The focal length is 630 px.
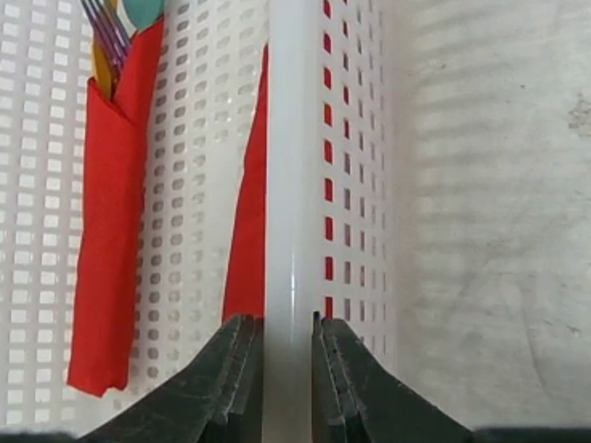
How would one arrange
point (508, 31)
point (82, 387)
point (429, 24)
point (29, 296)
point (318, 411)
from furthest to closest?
point (29, 296)
point (82, 387)
point (429, 24)
point (508, 31)
point (318, 411)

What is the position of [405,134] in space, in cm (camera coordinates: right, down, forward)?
(4.2, -3.4, 24.5)

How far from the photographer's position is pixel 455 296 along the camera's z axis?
0.223 m

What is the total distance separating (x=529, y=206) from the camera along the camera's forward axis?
210mm

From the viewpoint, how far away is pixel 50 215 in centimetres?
35.5

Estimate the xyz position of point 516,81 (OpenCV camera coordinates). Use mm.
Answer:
(76, -48, 219)

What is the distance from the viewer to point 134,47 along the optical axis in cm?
33.5

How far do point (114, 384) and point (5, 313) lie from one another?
7.4 cm

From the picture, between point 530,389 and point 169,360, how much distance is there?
179 mm

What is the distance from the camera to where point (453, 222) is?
227mm

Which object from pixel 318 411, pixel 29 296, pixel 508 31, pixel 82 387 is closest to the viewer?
pixel 318 411

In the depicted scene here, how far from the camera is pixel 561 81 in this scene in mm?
209

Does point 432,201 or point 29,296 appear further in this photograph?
point 29,296

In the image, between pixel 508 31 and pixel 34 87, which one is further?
pixel 34 87

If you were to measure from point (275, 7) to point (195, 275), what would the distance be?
0.178m

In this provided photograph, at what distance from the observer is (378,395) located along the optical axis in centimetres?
9.2

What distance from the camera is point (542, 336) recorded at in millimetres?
202

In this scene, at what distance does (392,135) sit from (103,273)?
0.538ft

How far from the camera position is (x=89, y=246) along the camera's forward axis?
0.329 m

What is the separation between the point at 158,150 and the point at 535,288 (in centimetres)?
20.8

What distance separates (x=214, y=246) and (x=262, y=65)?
0.087m

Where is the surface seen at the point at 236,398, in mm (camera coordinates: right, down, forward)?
(-9, 26, 91)
